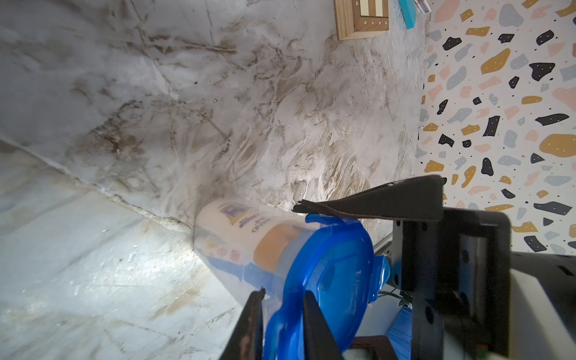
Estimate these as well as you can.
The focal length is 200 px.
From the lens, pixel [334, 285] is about 12 cm away.
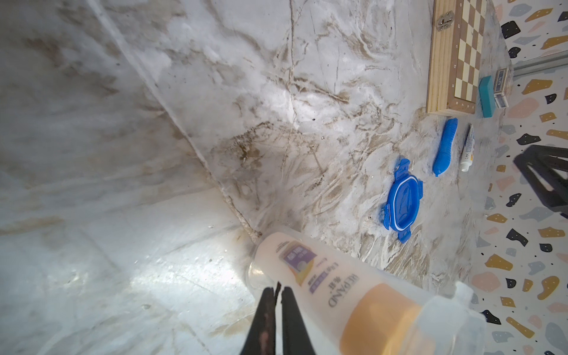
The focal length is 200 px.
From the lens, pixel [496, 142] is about 58 cm away.
